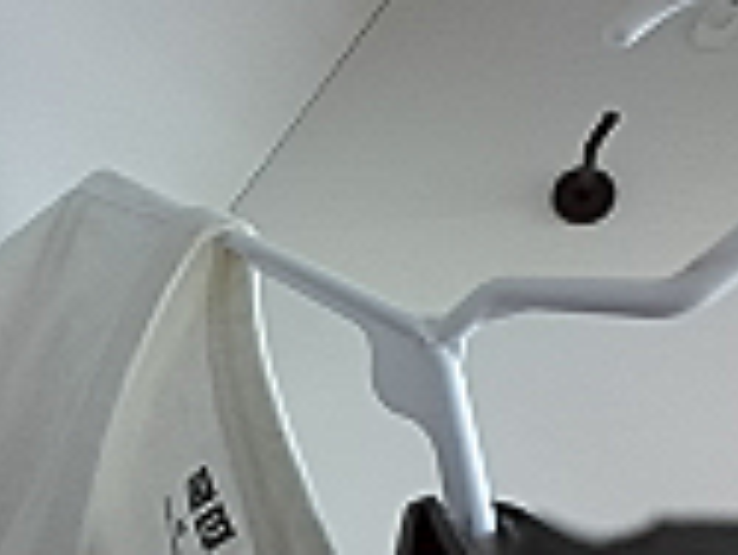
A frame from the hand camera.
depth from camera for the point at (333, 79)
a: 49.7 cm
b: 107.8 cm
a

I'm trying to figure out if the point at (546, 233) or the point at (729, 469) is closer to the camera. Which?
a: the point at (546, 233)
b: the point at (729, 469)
b

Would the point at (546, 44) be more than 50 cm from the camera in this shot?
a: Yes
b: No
b

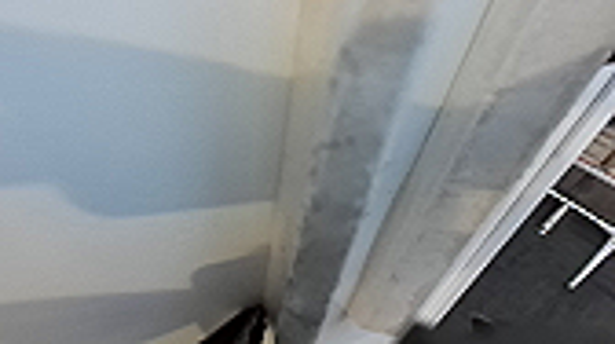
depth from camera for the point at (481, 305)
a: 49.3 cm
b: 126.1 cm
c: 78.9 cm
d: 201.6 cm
b

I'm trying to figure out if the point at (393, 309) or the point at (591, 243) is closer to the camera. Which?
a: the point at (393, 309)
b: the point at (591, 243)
a

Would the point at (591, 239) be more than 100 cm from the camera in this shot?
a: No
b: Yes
b

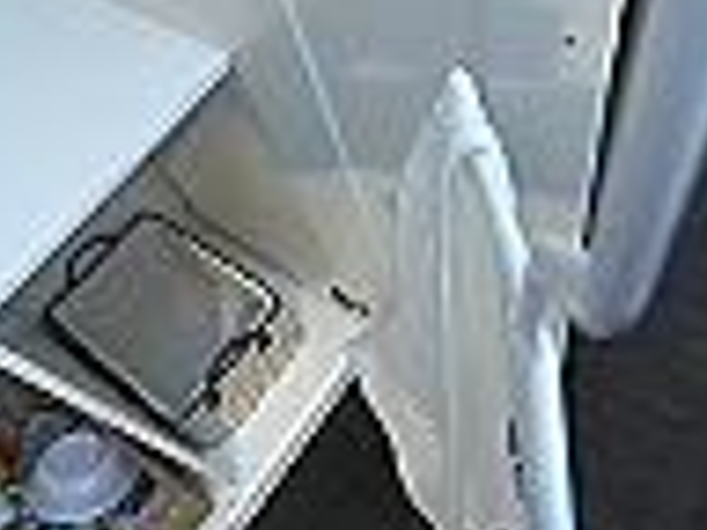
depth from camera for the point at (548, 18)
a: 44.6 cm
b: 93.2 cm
a

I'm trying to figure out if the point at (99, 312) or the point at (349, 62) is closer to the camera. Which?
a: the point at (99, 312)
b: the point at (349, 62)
b

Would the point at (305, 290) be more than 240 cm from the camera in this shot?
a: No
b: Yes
a

